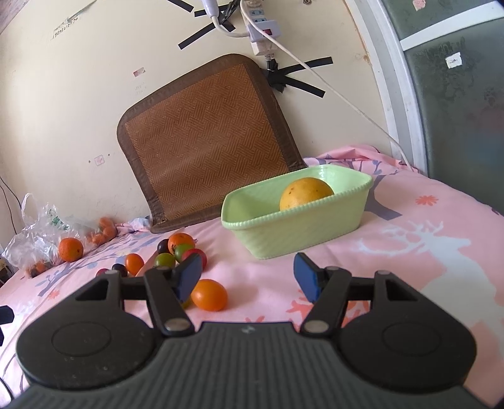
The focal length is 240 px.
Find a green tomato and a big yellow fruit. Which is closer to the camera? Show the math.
Green tomato: pixel (165, 259), depth ≈ 27.9 cm
Big yellow fruit: pixel (303, 191), depth ≈ 23.7 cm
Depths: 23.7 < 27.9
Closer to the camera: big yellow fruit
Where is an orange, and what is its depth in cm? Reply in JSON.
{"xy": [71, 249], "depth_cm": 44.4}
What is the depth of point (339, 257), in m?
0.206
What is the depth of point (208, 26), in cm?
44.5
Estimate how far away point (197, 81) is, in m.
0.472
